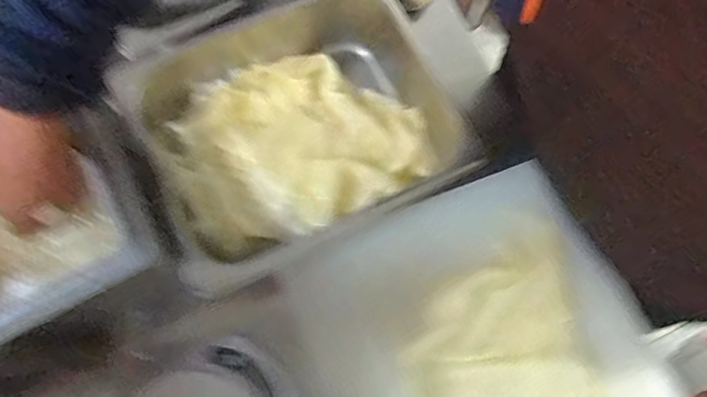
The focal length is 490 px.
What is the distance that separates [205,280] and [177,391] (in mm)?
125

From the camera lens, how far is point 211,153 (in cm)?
54.5

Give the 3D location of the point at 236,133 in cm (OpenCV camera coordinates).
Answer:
(-13.0, -7.2, 55.0)

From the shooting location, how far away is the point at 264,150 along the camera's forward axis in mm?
543

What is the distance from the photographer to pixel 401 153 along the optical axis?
0.580 metres

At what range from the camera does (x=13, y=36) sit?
1.205 ft

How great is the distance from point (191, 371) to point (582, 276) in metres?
0.450

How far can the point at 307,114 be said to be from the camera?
1.887 ft

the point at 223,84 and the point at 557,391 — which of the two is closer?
the point at 557,391

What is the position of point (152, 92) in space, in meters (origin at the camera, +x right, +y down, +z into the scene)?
(-0.223, -0.117, 0.547)

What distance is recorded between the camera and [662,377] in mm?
534

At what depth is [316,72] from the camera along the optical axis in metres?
0.609

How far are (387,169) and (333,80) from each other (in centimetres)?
13.6

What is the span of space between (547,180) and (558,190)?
0.021 meters

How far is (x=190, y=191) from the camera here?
1.754ft

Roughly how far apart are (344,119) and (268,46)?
132 millimetres

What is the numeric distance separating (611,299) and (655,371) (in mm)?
84

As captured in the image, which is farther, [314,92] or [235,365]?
[314,92]

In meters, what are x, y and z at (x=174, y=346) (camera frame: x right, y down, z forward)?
(-0.193, 0.159, 0.532)

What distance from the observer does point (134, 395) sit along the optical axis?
0.496 meters
